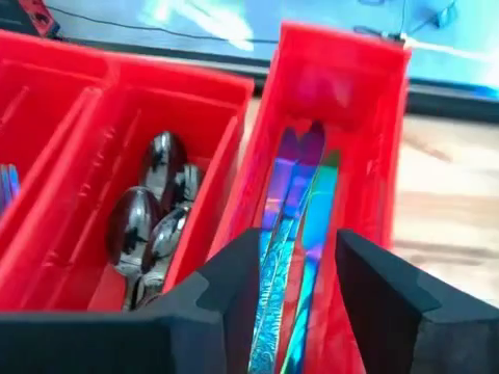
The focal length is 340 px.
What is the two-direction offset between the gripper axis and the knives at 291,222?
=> Right: 0.9 cm / down: 7.9 cm.
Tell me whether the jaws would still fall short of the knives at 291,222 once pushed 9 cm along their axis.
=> Yes.
